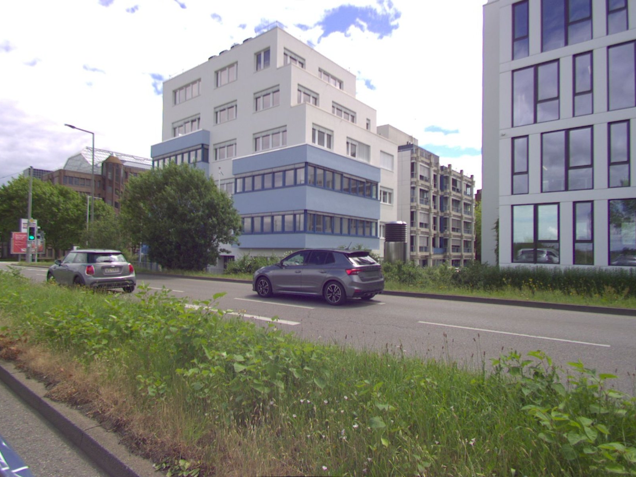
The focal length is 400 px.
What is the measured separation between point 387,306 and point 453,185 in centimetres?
6772

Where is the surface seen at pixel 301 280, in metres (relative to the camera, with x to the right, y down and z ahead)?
(-0.44, 1.09, 10.60)

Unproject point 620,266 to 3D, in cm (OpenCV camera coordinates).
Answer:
(1366, 122, 1854)

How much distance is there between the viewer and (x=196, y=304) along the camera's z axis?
10.3 m

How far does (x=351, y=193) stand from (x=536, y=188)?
681 inches

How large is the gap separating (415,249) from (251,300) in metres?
50.1

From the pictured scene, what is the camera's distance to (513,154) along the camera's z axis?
21543mm

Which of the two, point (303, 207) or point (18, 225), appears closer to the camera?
point (303, 207)

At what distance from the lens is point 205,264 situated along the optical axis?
70.3 ft

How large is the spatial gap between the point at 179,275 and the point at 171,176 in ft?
17.7

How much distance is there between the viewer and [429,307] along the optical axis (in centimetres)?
974

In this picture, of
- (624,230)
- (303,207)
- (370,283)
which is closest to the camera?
(370,283)

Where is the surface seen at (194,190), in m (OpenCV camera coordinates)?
(-6.63, -2.53, 21.05)

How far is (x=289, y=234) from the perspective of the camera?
31647mm

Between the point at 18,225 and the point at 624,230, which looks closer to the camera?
the point at 624,230

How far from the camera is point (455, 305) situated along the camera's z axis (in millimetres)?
10050

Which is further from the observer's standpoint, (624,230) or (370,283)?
(624,230)

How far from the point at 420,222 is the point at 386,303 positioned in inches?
2020

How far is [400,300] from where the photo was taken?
10904mm

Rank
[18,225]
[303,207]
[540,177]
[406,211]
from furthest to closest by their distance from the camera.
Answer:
[18,225], [406,211], [303,207], [540,177]

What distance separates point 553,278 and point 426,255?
141 feet

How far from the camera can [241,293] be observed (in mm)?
12883

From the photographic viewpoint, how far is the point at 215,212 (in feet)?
72.4
